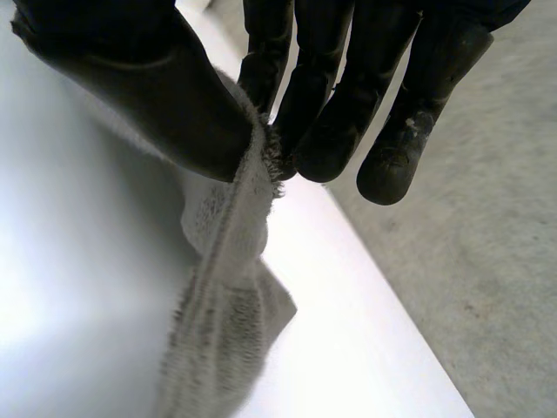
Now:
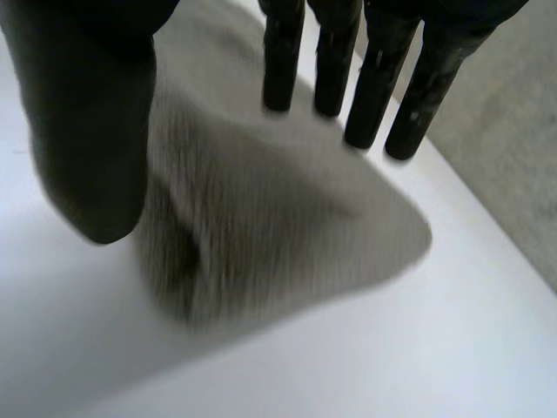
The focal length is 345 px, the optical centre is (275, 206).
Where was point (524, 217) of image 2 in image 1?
[373, 229]
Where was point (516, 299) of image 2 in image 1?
[350, 290]
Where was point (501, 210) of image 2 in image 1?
[359, 223]
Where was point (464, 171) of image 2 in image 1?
[336, 192]
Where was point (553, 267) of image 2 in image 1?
[390, 267]
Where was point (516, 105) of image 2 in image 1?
[368, 144]
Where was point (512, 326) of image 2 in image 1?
[336, 308]
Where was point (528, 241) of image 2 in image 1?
[376, 247]
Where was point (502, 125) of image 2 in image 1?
[360, 158]
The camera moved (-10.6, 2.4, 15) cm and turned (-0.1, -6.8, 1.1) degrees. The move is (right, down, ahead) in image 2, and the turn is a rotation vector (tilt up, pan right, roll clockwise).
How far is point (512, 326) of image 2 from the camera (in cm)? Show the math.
In image 1: (336, 308)
Lens distortion: small
Without the rotation = (336, 308) rotated by (0.1, 6.8, -1.1) degrees = (381, 309)
Shift in x = 381 - 512 = -131 px
Pixels from centre = 381 - 275 = 106 px
Depth = (focal length * move right - pixels from centre * move ahead) / shift = (345 * (-10.6) - 106 * 15) / (-131) = (-3657 - 1590) / (-131) = -5247 / (-131) = 40.1 cm
